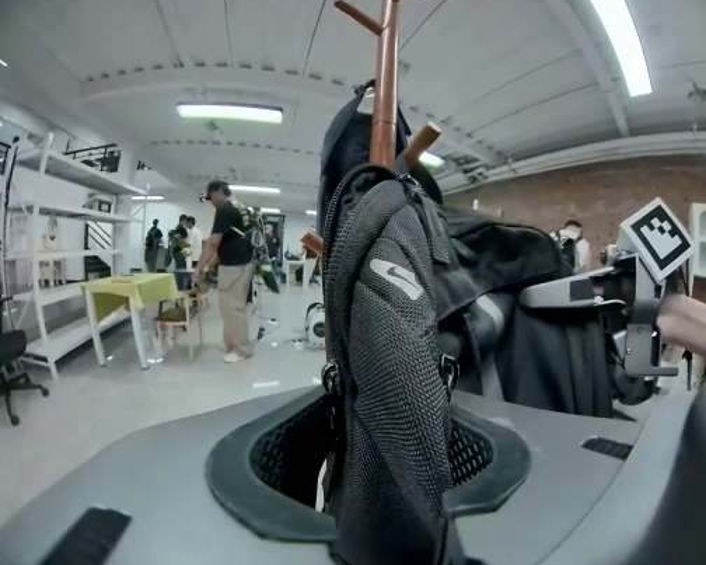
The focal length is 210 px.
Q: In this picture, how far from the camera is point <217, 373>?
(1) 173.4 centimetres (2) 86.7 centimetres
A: (1)
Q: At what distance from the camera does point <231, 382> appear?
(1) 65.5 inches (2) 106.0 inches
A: (1)
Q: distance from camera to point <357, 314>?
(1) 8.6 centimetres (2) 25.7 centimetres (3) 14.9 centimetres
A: (1)
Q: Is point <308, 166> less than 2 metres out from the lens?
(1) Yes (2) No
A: (2)
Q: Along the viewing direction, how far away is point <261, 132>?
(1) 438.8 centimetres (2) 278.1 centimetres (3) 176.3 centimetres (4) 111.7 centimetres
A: (2)
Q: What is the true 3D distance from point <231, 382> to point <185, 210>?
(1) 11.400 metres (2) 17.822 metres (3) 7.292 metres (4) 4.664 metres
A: (4)
